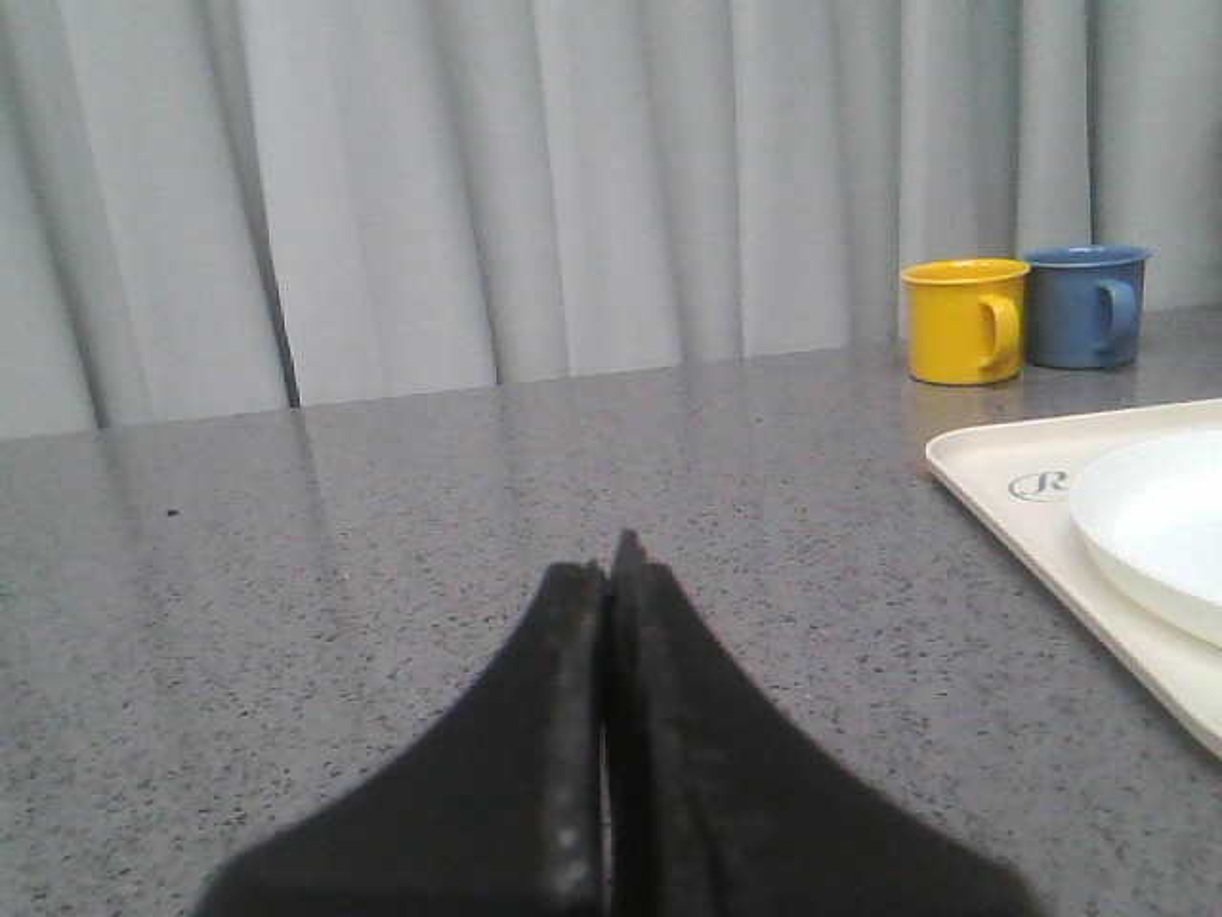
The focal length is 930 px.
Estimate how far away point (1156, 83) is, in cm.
68.7
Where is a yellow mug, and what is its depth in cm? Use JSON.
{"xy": [965, 304], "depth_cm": 57.2}
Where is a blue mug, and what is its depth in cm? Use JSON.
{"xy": [1083, 287], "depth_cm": 58.3}
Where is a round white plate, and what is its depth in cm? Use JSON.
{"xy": [1142, 501], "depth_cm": 38.1}
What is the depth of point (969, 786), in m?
0.246
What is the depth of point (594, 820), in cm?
6.7
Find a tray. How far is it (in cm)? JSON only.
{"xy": [1012, 472], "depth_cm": 44.1}
